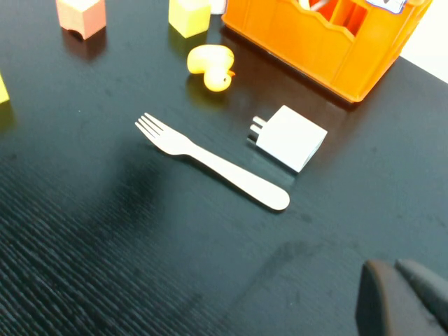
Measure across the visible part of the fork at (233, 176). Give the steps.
True size: about 16.7 cm
Edge pixels: (136, 122), (286, 206)
Apparent size = sqrt((286 - 136)^2 + (206 - 122)^2) = 172 px
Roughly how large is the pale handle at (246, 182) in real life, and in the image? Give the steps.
True size: about 10.5 cm
Edge pixels: (189, 152), (287, 204)
Apparent size = sqrt((287 - 189)^2 + (204 - 152)^2) = 111 px
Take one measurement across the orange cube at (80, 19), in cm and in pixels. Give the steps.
True size: about 4.9 cm
Edge pixels: (59, 19), (106, 19)
Apparent size = 106 - 59 = 47 px
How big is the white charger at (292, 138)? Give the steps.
True size: about 6.7 cm
Edge pixels: (257, 116), (314, 153)
Apparent size = sqrt((314 - 257)^2 + (153 - 116)^2) = 68 px
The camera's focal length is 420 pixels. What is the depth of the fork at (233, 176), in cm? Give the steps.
Depth = focal length * true size / apparent size = 420 * 16.7 / 172 = 40.8 cm
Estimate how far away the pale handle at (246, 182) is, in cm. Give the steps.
Depth = focal length * true size / apparent size = 420 * 10.5 / 111 = 39.7 cm
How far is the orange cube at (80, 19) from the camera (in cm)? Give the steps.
Depth = focal length * true size / apparent size = 420 * 4.9 / 47 = 43.8 cm
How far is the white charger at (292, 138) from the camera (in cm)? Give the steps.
Depth = focal length * true size / apparent size = 420 * 6.7 / 68 = 41.4 cm
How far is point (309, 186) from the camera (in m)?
0.414
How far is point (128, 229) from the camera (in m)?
0.355
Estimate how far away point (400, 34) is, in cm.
42.1
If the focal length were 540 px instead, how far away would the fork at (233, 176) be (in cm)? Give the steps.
Depth = focal length * true size / apparent size = 540 * 16.7 / 172 = 52.4 cm
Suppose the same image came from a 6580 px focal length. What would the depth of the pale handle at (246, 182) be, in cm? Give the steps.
Depth = focal length * true size / apparent size = 6580 * 10.5 / 111 = 622.4 cm
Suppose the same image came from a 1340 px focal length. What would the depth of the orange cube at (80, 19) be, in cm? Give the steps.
Depth = focal length * true size / apparent size = 1340 * 4.9 / 47 = 139.7 cm
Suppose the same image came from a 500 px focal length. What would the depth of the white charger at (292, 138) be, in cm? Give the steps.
Depth = focal length * true size / apparent size = 500 * 6.7 / 68 = 49.3 cm
